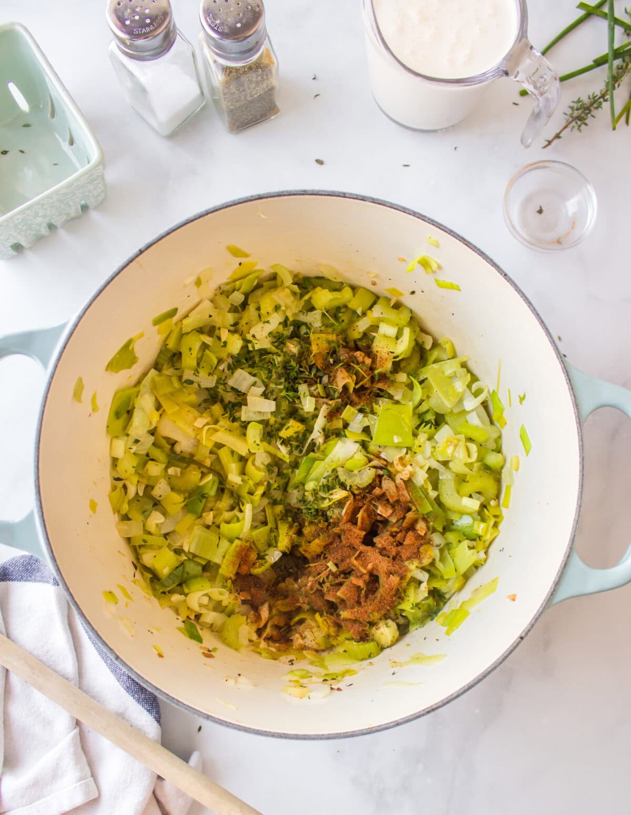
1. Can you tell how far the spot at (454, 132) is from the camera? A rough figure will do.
0.54 m
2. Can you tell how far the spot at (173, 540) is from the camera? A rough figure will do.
0.50 m
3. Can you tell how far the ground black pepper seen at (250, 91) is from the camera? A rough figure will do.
0.51 m
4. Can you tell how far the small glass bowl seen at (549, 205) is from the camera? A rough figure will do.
0.55 m
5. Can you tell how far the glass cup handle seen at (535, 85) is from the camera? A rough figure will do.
0.49 m
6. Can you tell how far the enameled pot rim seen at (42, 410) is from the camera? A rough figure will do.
0.43 m
